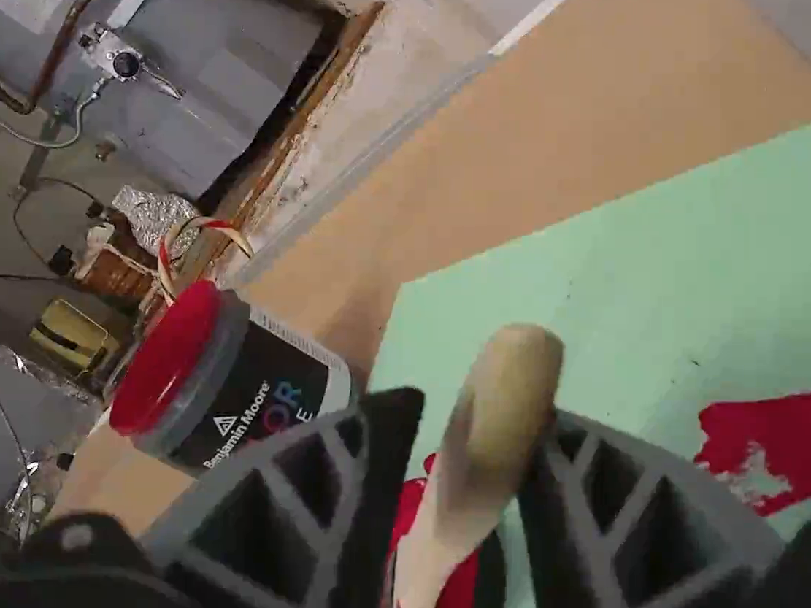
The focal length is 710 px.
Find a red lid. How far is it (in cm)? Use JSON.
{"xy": [174, 342], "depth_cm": 27.3}
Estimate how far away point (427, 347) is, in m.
0.281
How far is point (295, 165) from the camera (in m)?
1.623
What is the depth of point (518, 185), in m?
0.307
